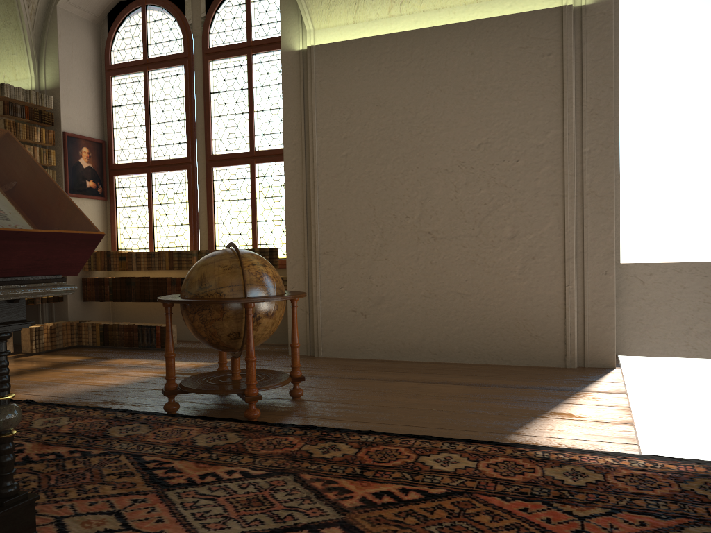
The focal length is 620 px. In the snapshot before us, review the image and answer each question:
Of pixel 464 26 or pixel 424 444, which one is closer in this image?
pixel 424 444

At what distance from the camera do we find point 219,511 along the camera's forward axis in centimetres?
310

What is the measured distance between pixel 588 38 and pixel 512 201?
76.0 inches

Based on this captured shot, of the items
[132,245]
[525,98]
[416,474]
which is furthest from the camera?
[132,245]

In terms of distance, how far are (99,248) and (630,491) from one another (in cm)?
916

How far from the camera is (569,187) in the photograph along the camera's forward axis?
6791mm

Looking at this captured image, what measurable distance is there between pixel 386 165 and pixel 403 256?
3.72 feet

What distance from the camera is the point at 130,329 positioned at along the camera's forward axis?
8979 millimetres

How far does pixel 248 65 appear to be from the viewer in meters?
9.21

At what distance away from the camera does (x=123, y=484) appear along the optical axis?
11.5 feet

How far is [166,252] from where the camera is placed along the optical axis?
9.19 m

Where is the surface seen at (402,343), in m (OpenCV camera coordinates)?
(0.58, 0.80, 7.56)

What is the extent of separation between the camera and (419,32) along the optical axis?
288 inches

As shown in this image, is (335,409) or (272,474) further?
(335,409)

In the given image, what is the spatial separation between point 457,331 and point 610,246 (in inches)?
76.8

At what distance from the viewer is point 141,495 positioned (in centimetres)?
332

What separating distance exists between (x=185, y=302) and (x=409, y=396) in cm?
219

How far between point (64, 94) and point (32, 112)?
738 millimetres

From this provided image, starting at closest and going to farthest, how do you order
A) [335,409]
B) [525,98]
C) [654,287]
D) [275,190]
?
[335,409]
[525,98]
[654,287]
[275,190]

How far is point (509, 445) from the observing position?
4042mm

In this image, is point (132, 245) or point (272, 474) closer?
point (272, 474)

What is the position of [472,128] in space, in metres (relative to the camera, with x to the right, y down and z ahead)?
(1.36, -1.75, 7.14)

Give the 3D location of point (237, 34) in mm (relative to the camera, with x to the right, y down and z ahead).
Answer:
(-1785, -3709, 9336)
